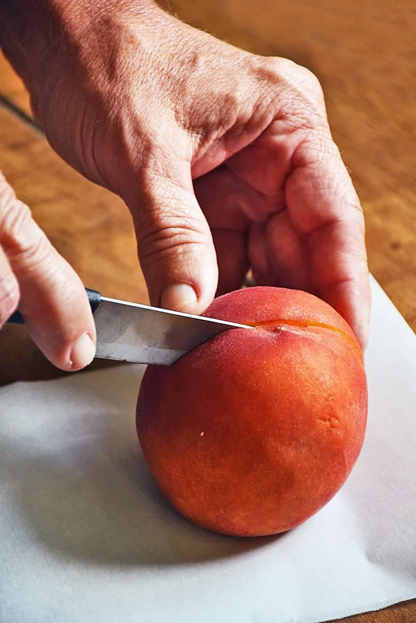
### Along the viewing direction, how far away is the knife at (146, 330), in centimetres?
33.5 cm.

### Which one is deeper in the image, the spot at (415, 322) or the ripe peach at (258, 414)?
The spot at (415, 322).

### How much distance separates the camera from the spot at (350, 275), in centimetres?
41.5 cm.

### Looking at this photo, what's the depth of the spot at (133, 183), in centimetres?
37.8 cm.

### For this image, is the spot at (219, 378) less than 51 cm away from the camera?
Yes.

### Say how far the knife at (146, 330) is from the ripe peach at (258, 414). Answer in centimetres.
4.3 cm.

